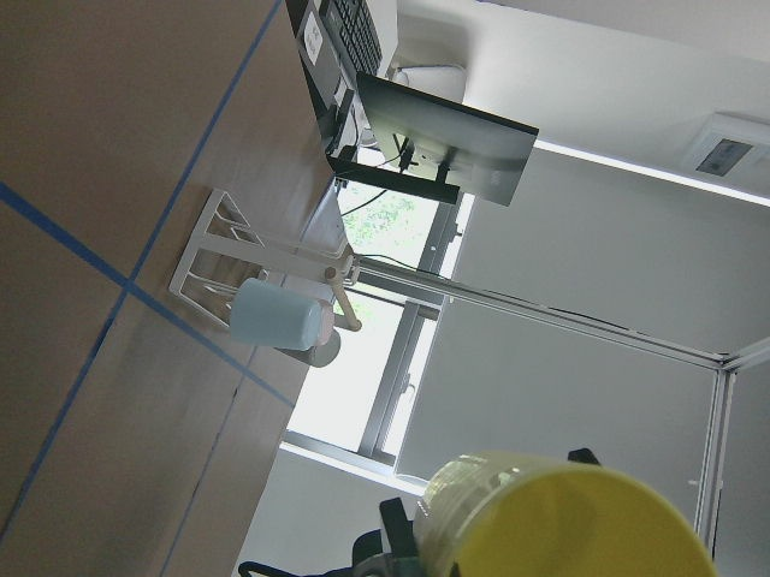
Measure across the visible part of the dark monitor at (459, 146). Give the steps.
Actual size ≈ 31.0 cm
Opposite edges: (368, 118), (523, 167)
Apparent size = √((523 − 368)² + (167 − 118)²) = 163 px
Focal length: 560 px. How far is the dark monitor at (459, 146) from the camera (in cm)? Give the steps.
Distance = focal length × actual size / apparent size = 560 × 31.0 / 163 = 106.5 cm
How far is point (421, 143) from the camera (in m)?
1.109
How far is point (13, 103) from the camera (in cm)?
36.7
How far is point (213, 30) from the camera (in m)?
0.562
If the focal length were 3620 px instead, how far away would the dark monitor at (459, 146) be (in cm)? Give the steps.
Distance = focal length × actual size / apparent size = 3620 × 31.0 / 163 = 688.5 cm
